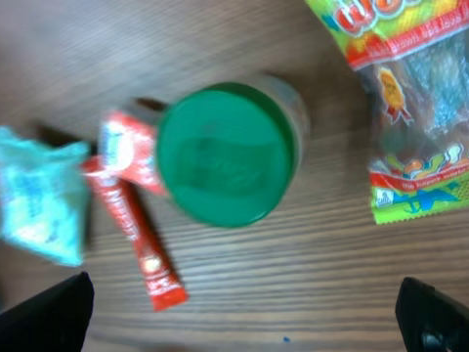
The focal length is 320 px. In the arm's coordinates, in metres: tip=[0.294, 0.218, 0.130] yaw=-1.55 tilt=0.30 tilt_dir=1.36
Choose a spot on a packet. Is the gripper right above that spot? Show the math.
Packet: at (37, 191)
Going straight down, the gripper lands at: (280, 209)
Offset right in the picture ≈ -0.212 m
Offset up in the picture ≈ -0.039 m, ignoring height (the point only appears above the landing spot because of the viewpoint)
Picture right, in the arm's axes = (cos(yaw), sin(yaw)) = (cos(-1.55), sin(-1.55)) = (0.021, -1.000)
Picture up, in the arm's axes = (-sin(yaw), cos(yaw)) = (1.000, 0.021)
Move = offset right × picture right + offset up × picture up = -0.212 × (0.021, -1.000) + (-0.039) × (1.000, 0.021) = (-0.043, 0.211) m
Goal = tip + move = (0.294, 0.218) + (-0.043, 0.211) = (0.251, 0.429) m
Length of the move = √((-0.043)² + 0.211²) = 0.215 m
Lined up (within 0.02 m)? 0.215 ≥ 0.02, so no
